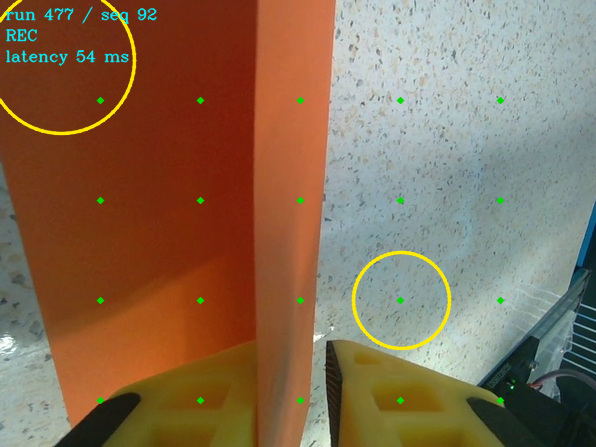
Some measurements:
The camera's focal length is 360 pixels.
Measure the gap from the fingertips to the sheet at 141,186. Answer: 60 mm.
